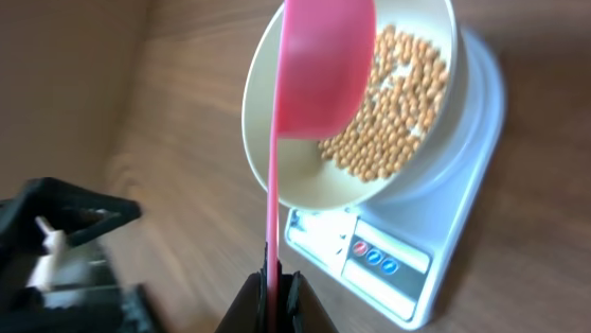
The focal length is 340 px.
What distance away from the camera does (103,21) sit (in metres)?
0.790

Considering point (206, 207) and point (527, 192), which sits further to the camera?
point (206, 207)

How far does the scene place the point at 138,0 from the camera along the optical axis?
82.1cm

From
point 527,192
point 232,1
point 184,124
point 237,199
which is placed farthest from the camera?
point 184,124

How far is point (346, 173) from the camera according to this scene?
10.59 inches

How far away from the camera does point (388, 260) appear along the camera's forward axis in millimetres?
261

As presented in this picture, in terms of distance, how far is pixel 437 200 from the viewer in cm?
23.7

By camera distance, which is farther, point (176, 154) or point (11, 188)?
point (11, 188)

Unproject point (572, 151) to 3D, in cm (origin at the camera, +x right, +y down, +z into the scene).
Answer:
(16.3, -0.9, 20.9)

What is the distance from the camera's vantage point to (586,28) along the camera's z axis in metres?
0.213

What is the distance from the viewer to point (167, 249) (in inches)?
22.13

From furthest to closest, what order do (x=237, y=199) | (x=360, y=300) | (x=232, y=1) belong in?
1. (x=232, y=1)
2. (x=237, y=199)
3. (x=360, y=300)

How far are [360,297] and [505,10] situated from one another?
0.802 feet

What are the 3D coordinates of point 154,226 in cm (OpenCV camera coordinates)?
(-26.0, 11.0, 61.8)

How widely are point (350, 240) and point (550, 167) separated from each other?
145mm

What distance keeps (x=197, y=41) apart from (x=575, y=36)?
0.533 meters

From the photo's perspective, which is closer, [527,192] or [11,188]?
[527,192]

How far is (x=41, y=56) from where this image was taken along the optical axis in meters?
0.741

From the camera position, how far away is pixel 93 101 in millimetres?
832

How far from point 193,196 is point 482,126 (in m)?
0.420

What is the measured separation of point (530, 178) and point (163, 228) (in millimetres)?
535

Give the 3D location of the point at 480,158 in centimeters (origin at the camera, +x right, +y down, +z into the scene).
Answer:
(11.8, -0.5, 22.6)

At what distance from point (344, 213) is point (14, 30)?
2.729 feet
